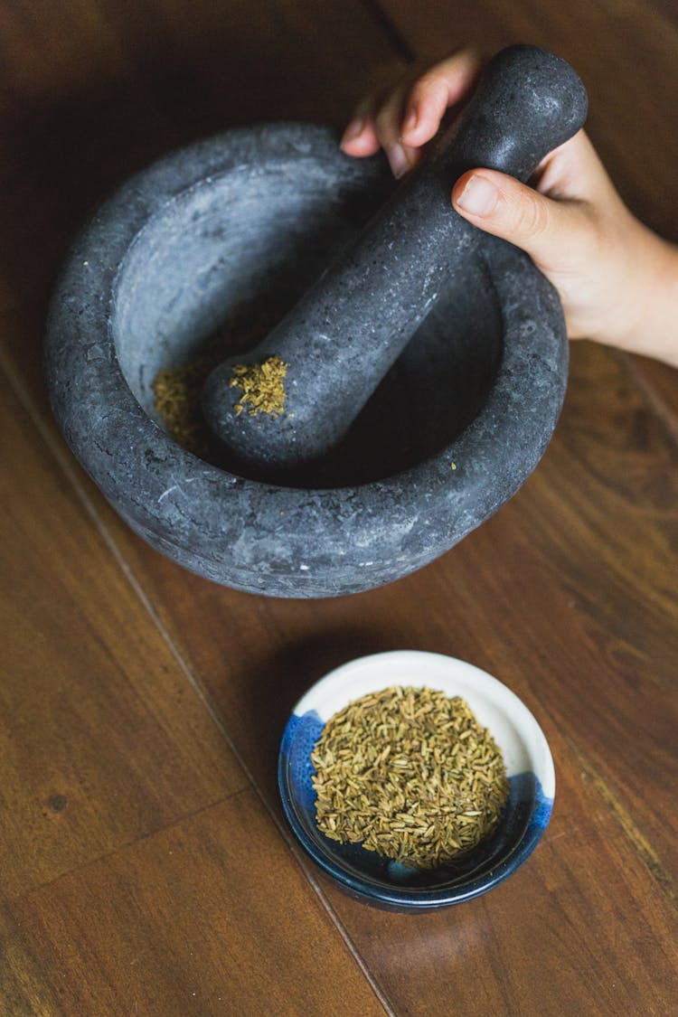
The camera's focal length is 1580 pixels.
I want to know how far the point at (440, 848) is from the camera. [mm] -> Around 535mm
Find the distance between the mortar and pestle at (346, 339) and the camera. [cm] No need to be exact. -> Around 55cm
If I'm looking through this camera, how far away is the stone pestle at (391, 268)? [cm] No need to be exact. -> Around 54cm
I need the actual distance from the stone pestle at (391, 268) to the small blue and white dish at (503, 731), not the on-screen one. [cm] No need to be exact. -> Around 17cm
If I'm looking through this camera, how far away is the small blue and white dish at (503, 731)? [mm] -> Around 550mm
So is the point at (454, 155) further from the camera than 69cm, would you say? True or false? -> False
